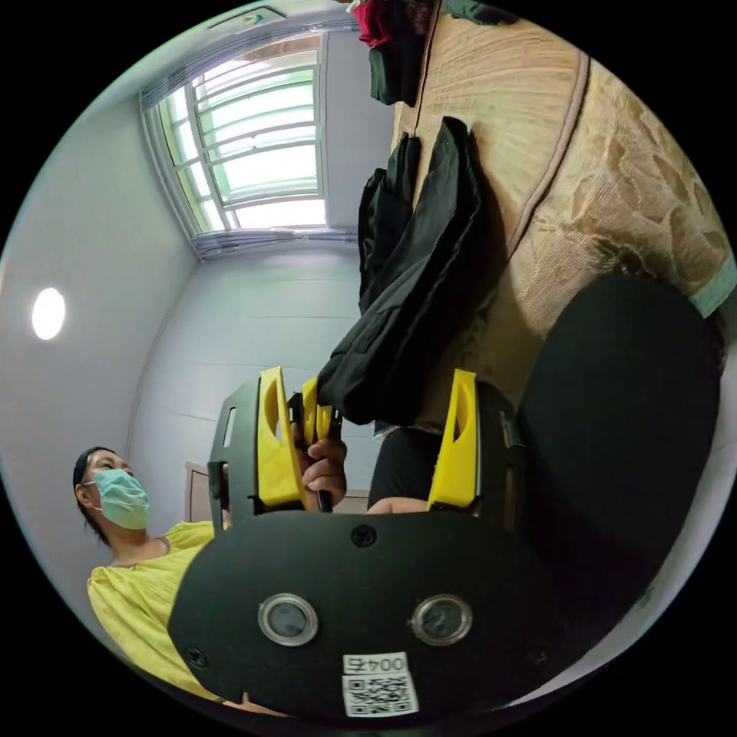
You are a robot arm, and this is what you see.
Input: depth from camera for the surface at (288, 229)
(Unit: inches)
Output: about 80.0 in
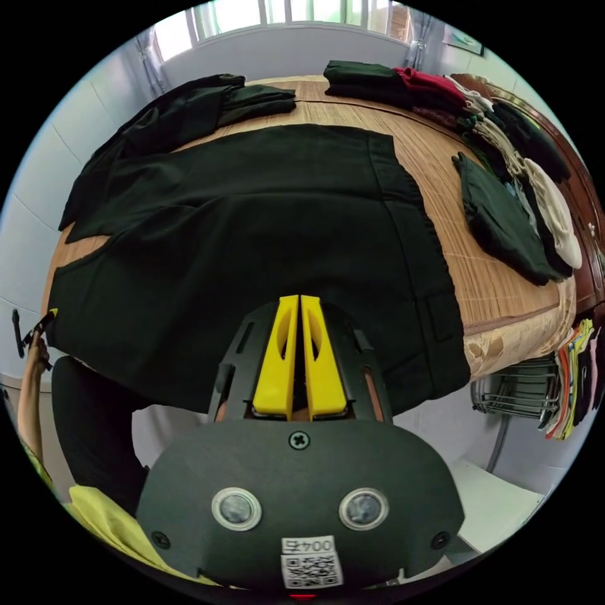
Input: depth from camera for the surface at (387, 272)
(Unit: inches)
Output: about 5.7 in
